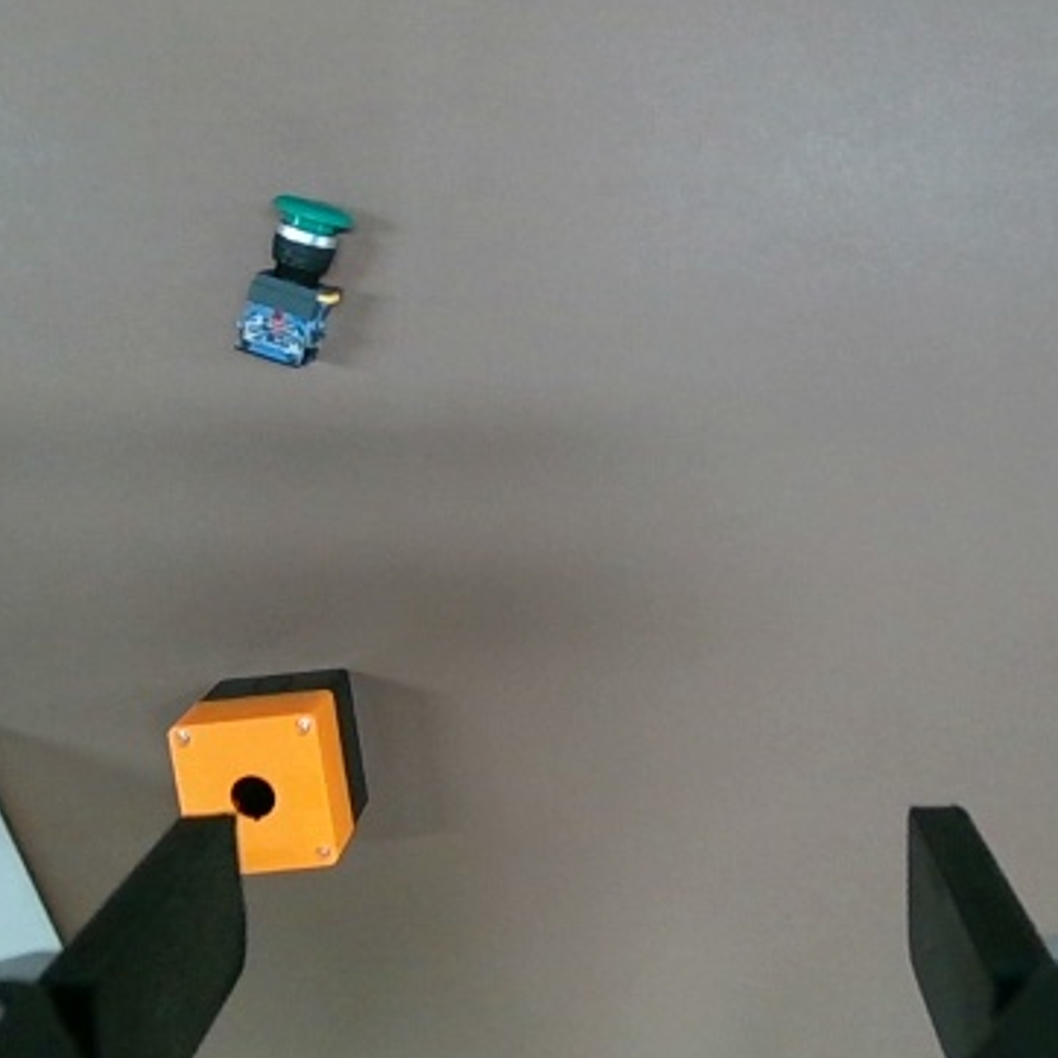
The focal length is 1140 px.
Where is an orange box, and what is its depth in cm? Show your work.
Position in the image: (270, 773)
Edges: (256, 683), (276, 872)
Size in the image = √((276 - 256)² + (872 - 683)²) = 190 px
True size ≈ 9.1 cm
Depth = focal length × true size / size in the image = 1140 × 9.1 / 190 = 54.6 cm
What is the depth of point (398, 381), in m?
0.576
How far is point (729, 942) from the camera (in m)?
0.618
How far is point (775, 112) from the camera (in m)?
0.555
